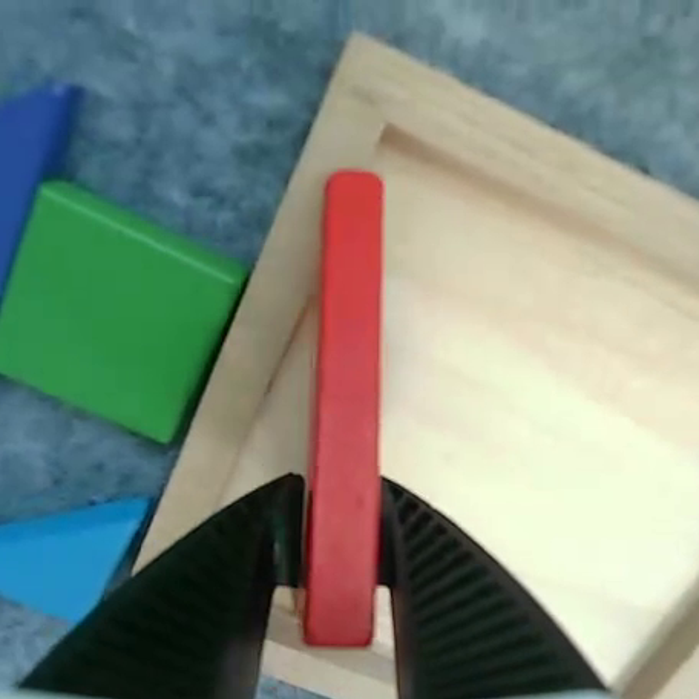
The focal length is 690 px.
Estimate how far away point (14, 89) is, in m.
0.12
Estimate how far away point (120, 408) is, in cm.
12.5
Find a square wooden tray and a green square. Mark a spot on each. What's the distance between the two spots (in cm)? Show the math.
Square wooden tray: at (604, 371), depth ≈ 12.9 cm
Green square: at (117, 307), depth ≈ 11.8 cm
Offset in the image plane ≈ 8.8 cm
Depth offset = 12.9 - 11.8 = 1.1 cm
Total distance = √(offset in the image plane² + depth offset²) = √(8.8² + 1.1²) = 8.9 cm
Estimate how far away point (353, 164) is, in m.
0.11
